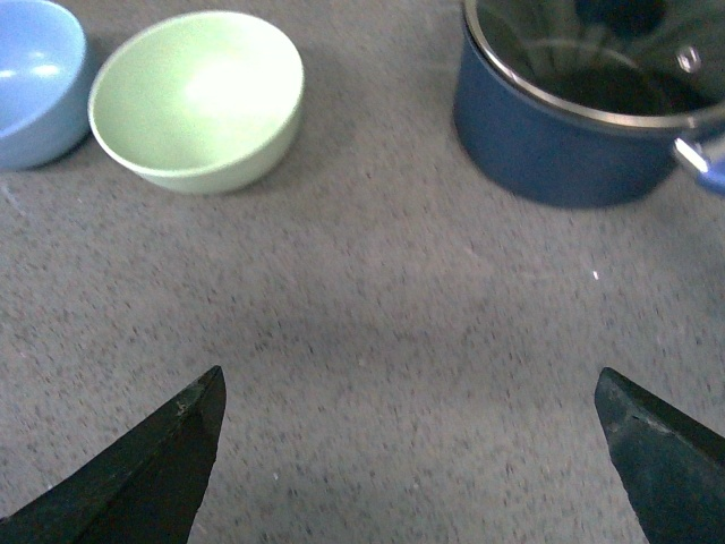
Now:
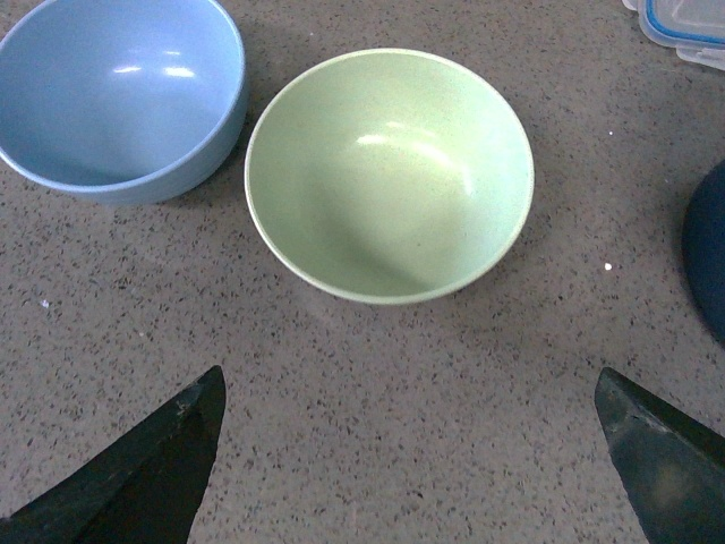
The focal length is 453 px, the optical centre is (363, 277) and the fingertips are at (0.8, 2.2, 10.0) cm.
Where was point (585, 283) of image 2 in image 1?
[386, 162]
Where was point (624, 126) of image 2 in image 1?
[407, 51]
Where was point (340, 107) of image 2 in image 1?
[166, 64]
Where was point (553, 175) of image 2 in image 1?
[355, 94]
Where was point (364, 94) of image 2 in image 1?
[181, 53]
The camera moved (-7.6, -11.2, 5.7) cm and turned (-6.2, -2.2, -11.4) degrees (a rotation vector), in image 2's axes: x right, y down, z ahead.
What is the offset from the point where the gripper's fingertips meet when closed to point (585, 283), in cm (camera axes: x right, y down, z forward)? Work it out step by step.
Match in image 1: (386, 162)
Lens distortion: small
Corrected for the turn = (386, 162) rotated by (6.2, 2.2, 11.4) degrees = (433, 117)
Parallax in y = 117 − 283 = -166 px
Pixels from centre = 117 − 277 = -160 px
Depth = (focal length × move down − pixels from centre × move ahead) / parallax = (453 × (-11.2) − (-160) × 5.7) / (-166) = (-5073.6 − (-912)) / (-166) = -4161.6 / (-166) = 25.1 cm
Right of the camera = (x − centre x) × depth / focal length = (585 − 363) × 25.1 / 453 = 12.3 cm
Down from the camera = (y − centre y) × depth / focal length = (283 − 277) × 25.1 / 453 = 0.3 cm
From the fingertips = (right, down, depth) − fingertips = (12.3, 0.3, 25.1) − (0.8, 2.2, 10.0) = (11.5, -1.9, 15.1) cm
Would the fingertips close on that exact spot? no
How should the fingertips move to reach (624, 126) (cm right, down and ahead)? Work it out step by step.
Match in image 1: (407, 51)
Lens distortion: small
Corrected for the turn = (407, 51) rotated by (6.2, 2.2, 11.4) degrees = (480, 1)
Parallax in x = 480 − 624 = -144 px
Pixels from centre = 480 − 363 = 117 px
Depth = (focal length × move right − pixels from centre × move ahead) / parallax = (453 × (-7.6) − 117 × 5.7) / (-144) = (-3442.8 − 666.9) / (-144) = -4109.7 / (-144) = 28.5 cm
Right of the camera ≈ 16.7 cm
Down from the camera ≈ -9.6 cm
From the fingertips = (right, down, depth) − fingertips = (16.7, -9.6, 28.5) − (0.8, 2.2, 10.0) = (15.9, -11.8, 18.5) cm
Would the fingertips close on that exact spot? no
